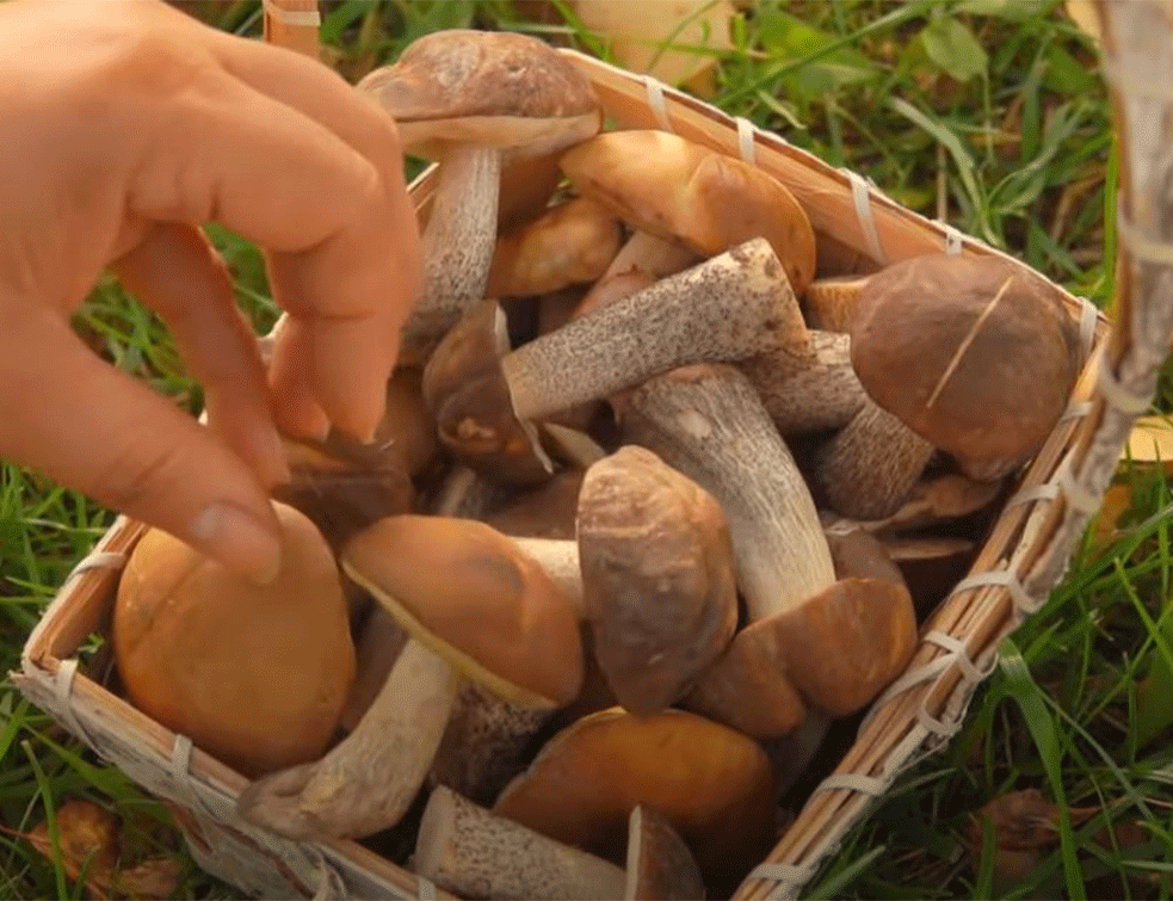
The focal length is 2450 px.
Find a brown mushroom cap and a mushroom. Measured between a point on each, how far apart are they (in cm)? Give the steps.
Brown mushroom cap: pixel (653, 778), depth ≈ 64.3 cm
Mushroom: pixel (603, 356), depth ≈ 69.3 cm
Difference across the image ≈ 11.4 cm
Depth difference = 69.3 - 64.3 = 5.0 cm
Straight-line distance = sqrt(difference across the image^2 + depth difference^2) = sqrt(11.4^2 + 5.0^2) = 12.4 cm
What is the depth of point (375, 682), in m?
0.654
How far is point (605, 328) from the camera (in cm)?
69.5
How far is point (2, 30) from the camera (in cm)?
54.1
